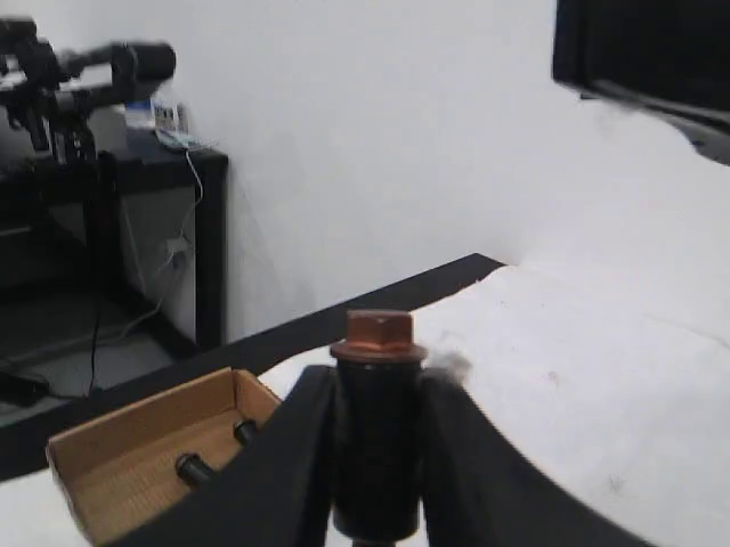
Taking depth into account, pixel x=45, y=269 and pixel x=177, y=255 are 0.8 metres apart.
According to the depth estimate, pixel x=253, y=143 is 1.3 metres from the camera.
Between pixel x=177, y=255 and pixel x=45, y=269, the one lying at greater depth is pixel x=45, y=269.
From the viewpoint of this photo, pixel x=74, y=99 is 1.1 metres away.
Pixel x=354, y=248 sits 1.1 metres from the camera.
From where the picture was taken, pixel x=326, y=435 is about 0.1 metres away.
